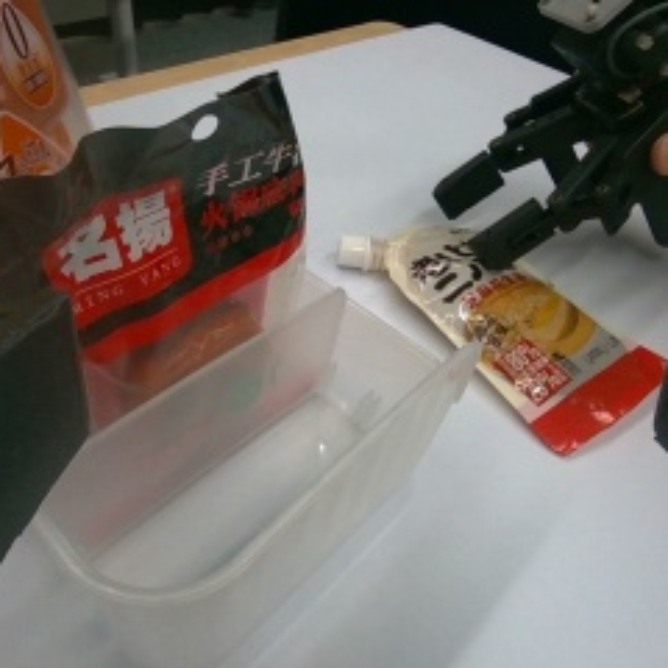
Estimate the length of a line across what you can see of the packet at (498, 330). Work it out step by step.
True span: about 15.9 cm
Edges: (361, 237), (621, 413)
Span in pixels = sqrt((621 - 361)^2 + (413 - 237)^2) = 314 px
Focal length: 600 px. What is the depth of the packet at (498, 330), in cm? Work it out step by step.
Depth = focal length * true span / span in pixels = 600 * 15.9 / 314 = 30.4 cm
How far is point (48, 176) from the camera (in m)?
0.117
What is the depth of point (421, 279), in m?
0.320
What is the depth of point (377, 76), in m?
0.553
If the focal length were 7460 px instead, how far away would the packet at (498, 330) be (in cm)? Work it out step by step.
Depth = focal length * true span / span in pixels = 7460 * 15.9 / 314 = 377.8 cm
